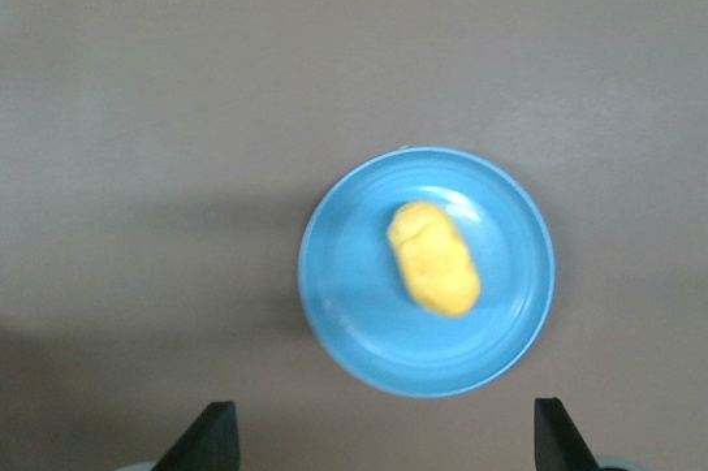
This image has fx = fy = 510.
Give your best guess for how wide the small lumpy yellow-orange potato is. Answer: 5.1 centimeters.
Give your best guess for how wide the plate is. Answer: 19.9 centimeters.
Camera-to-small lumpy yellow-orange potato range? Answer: 36.0 centimeters.
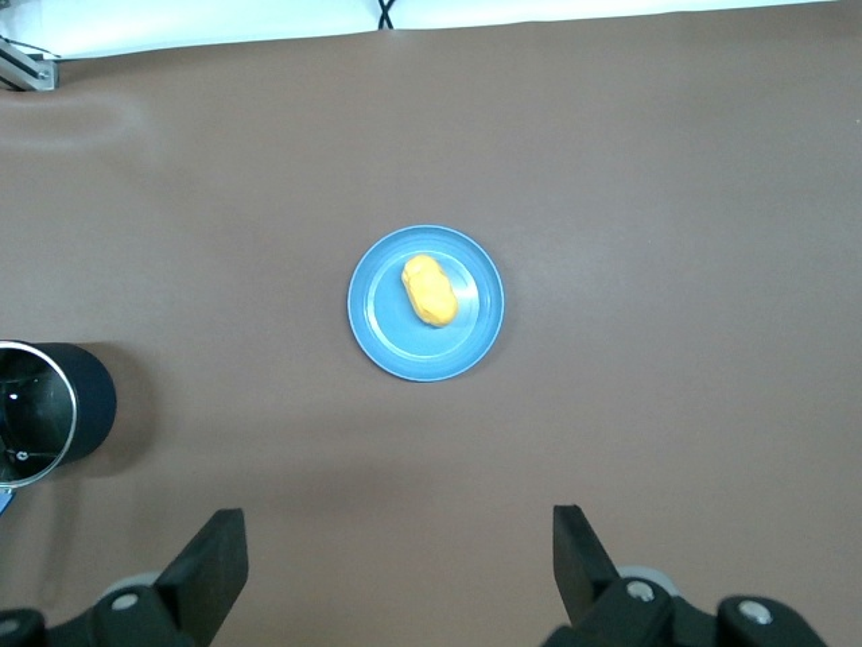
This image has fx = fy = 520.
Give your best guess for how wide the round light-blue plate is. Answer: 19.7 centimeters.
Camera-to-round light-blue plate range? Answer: 67.1 centimeters.
